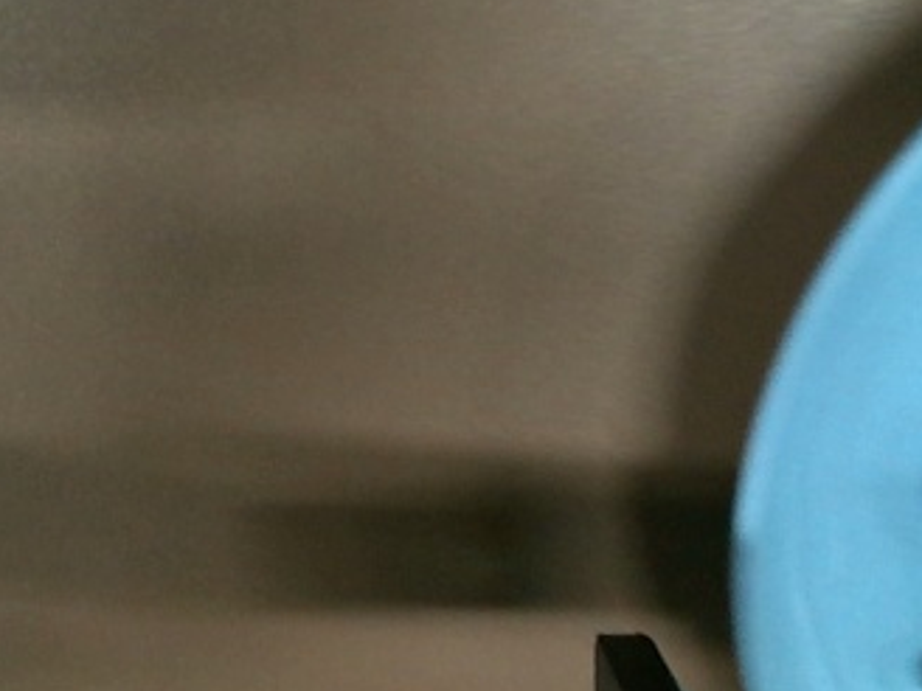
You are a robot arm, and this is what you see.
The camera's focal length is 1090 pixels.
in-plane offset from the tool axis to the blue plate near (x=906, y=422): Right 95 mm, then up 34 mm
